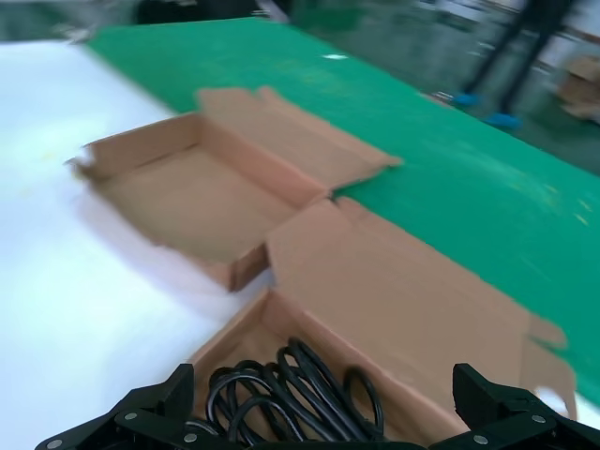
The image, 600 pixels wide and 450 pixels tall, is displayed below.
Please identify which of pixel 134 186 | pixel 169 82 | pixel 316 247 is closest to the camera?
pixel 316 247

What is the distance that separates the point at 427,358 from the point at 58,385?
31.2cm

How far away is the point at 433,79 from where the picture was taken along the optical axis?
3121mm

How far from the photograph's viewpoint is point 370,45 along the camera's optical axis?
11.601ft

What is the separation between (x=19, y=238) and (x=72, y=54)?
1.645 ft

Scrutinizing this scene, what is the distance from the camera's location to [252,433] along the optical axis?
0.839ft

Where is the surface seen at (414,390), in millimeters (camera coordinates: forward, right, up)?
(299, 93, -134)

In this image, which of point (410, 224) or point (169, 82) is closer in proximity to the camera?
point (410, 224)

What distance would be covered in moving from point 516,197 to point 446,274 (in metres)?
0.292

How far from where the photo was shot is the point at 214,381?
11.07 inches

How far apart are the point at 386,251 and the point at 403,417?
0.186 meters

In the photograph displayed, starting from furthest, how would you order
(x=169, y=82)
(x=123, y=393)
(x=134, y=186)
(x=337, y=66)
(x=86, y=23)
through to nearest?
1. (x=86, y=23)
2. (x=337, y=66)
3. (x=169, y=82)
4. (x=134, y=186)
5. (x=123, y=393)

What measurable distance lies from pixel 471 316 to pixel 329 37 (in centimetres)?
356.6

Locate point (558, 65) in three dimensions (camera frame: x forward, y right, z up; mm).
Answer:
(4356, 3079, 1939)

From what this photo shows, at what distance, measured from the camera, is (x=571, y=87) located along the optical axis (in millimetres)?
3212

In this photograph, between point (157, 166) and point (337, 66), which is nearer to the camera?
point (157, 166)

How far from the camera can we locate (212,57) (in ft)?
2.660

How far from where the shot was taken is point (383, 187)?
0.570m

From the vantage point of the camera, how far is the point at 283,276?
353 mm

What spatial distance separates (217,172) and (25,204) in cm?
23.2

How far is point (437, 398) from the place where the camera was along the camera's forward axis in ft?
0.979

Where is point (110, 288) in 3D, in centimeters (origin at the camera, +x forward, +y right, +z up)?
(36.6, -19.2, -6.2)

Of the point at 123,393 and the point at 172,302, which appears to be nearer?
the point at 123,393
